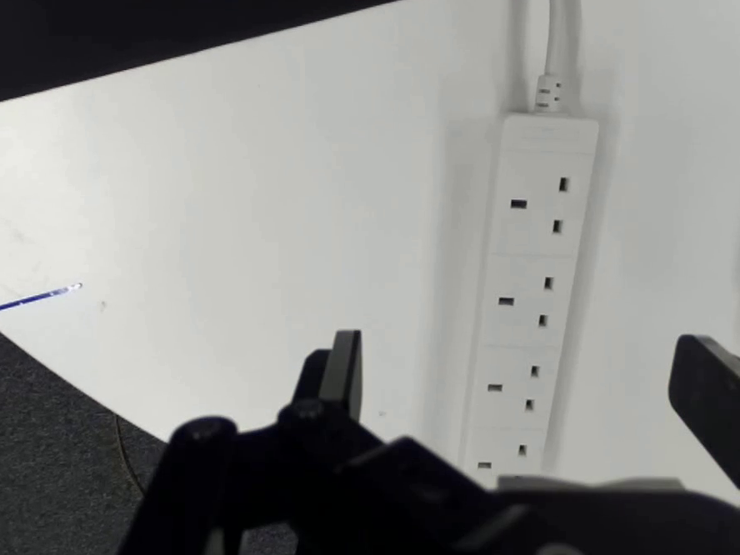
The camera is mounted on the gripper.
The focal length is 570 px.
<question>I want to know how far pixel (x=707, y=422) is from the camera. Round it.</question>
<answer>About 14 cm.</answer>
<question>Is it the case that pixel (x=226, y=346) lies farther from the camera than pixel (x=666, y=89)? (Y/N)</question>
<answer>Y</answer>
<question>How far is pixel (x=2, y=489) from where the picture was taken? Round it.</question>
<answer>Roughly 130 cm from the viewpoint.</answer>
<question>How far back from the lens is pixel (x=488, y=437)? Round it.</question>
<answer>The camera is 34 cm from pixel (x=488, y=437).</answer>
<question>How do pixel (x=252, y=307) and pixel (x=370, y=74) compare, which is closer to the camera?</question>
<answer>Should be pixel (x=370, y=74).</answer>
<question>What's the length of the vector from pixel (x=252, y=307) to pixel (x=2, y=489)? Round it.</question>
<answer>Close to 129 cm.</answer>
